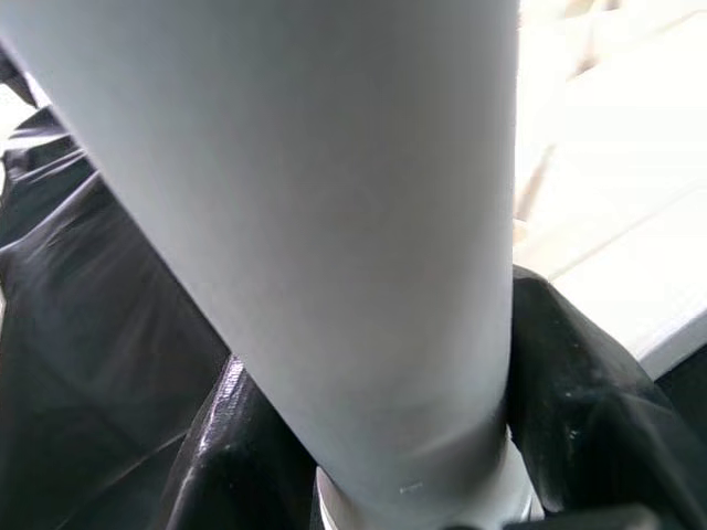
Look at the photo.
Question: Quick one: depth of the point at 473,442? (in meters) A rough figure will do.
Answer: 0.06 metres

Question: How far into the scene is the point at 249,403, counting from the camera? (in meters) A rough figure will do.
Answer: 0.06 metres

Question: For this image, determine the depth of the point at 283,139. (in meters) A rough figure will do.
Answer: 0.04 metres

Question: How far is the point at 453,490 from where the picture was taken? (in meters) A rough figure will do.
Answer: 0.07 metres

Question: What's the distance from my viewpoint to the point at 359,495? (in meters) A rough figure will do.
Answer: 0.07 metres

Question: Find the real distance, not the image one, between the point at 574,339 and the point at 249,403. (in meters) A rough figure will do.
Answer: 0.05 metres

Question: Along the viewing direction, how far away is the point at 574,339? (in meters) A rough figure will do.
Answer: 0.06 metres

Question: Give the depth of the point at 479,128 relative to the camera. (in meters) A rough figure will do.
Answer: 0.05 metres

